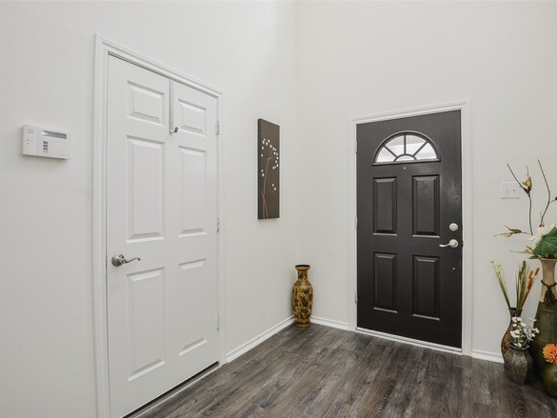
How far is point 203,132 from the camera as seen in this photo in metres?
2.31

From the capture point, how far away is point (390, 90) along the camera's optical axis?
2.94m

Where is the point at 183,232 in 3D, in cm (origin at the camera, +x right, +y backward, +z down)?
(-65, -218, 16)

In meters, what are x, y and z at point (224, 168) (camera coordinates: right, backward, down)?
(-0.42, -2.49, -0.32)

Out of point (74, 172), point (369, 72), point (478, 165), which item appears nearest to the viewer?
point (74, 172)

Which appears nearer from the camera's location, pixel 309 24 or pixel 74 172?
pixel 74 172

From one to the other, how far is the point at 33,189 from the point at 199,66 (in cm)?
136

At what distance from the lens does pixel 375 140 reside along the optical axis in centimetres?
300

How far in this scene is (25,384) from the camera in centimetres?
143

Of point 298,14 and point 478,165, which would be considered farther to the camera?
point 298,14

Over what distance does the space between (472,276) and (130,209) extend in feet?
8.56

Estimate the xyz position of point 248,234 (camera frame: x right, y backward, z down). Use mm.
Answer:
(-264, -2752, 223)

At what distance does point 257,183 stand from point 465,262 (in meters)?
1.87

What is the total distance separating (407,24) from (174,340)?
10.7ft

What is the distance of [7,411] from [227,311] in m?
1.38

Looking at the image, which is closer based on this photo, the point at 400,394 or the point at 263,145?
the point at 400,394

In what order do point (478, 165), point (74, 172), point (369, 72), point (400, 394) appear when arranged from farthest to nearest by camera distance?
point (369, 72) → point (478, 165) → point (400, 394) → point (74, 172)

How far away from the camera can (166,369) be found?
2.05 metres

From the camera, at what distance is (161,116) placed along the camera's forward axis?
79.0 inches

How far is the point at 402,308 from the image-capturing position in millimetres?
2851

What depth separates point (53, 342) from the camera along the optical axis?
152cm

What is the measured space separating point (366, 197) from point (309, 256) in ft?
2.88

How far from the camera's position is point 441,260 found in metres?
2.68
